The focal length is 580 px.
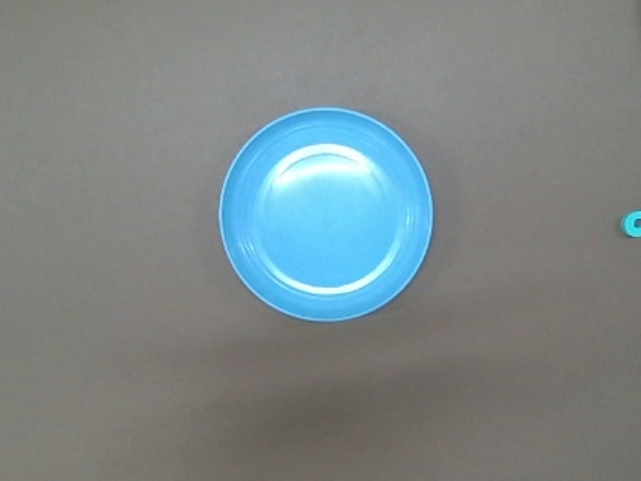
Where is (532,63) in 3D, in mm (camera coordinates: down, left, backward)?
(-166, -199, -549)

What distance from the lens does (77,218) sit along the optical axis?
22.44 inches

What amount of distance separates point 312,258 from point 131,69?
0.803ft

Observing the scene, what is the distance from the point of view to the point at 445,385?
0.575 m

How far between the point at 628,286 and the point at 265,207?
366 millimetres

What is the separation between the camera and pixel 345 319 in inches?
22.52

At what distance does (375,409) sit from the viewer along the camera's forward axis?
1.898 feet

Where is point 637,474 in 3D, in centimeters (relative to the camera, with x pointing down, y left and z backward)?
(24.4, -33.2, -57.9)

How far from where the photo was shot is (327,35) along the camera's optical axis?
0.551 metres

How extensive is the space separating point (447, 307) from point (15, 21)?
0.489 metres

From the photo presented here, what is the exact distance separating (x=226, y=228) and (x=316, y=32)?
0.200 meters

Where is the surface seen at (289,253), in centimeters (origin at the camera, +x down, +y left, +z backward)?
(1.4, 2.9, -56.3)

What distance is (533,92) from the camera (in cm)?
55.1

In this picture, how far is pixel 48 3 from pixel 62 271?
25.0 cm

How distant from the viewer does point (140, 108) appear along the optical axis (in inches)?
22.06

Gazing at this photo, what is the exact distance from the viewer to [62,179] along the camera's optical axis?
1.861 ft

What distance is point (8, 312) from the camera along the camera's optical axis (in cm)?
57.9

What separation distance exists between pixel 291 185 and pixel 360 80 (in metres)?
0.117
